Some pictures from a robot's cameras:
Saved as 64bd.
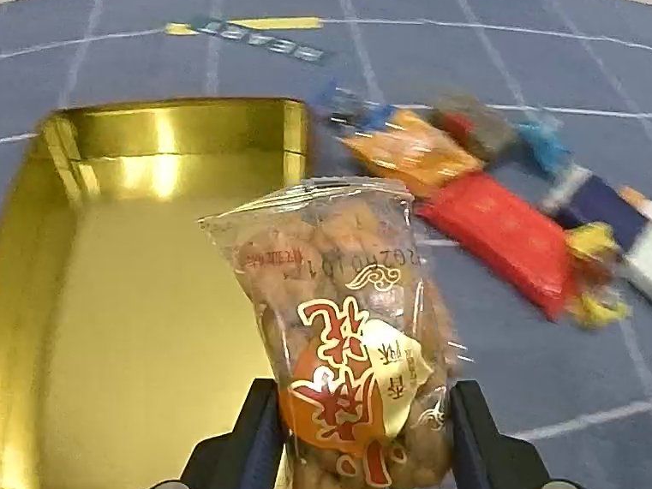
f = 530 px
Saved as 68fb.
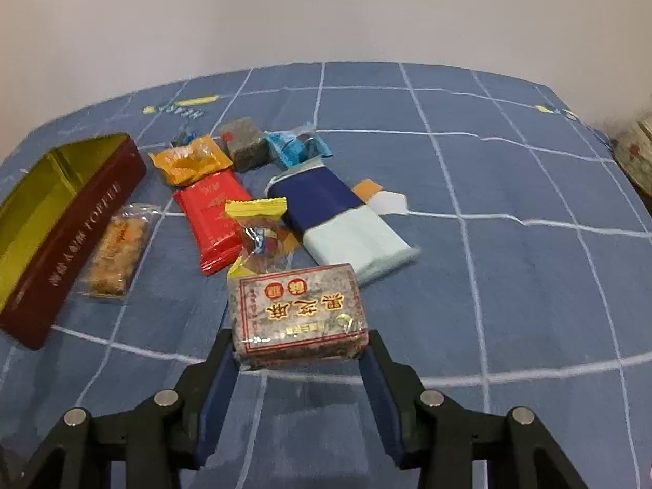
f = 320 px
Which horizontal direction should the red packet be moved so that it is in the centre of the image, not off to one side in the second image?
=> right
